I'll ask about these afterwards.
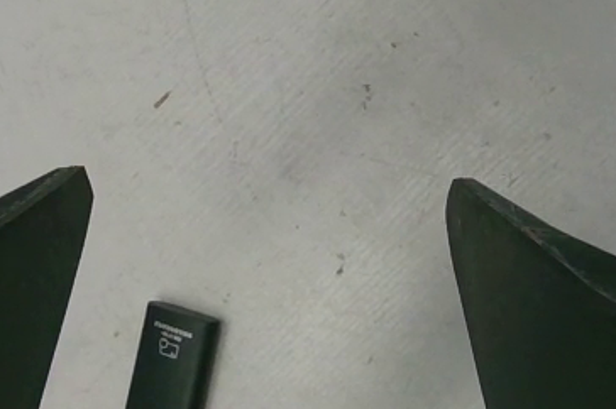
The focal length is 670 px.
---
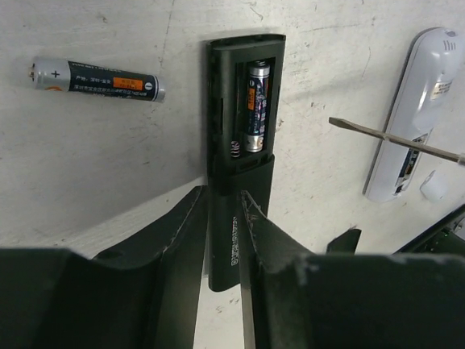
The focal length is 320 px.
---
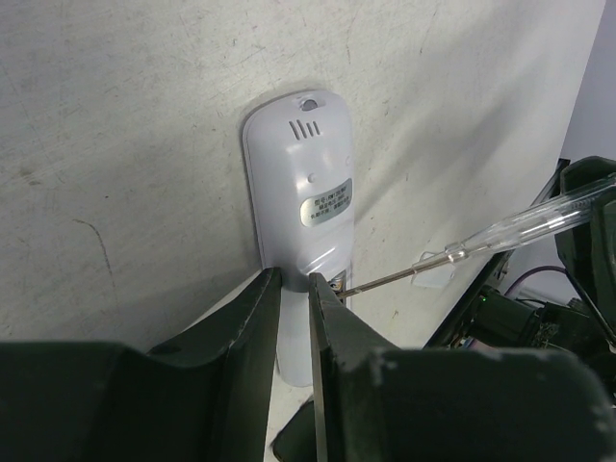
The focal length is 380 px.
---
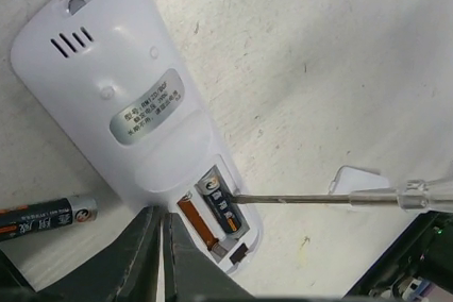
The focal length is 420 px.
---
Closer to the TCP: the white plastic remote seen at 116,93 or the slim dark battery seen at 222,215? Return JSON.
{"result": "slim dark battery"}
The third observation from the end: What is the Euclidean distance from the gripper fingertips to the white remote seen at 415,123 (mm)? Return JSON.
{"result_mm": 163}
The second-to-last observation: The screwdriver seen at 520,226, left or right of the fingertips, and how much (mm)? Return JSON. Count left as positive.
{"left_mm": -90}
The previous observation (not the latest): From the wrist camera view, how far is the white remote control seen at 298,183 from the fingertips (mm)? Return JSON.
{"result_mm": 41}
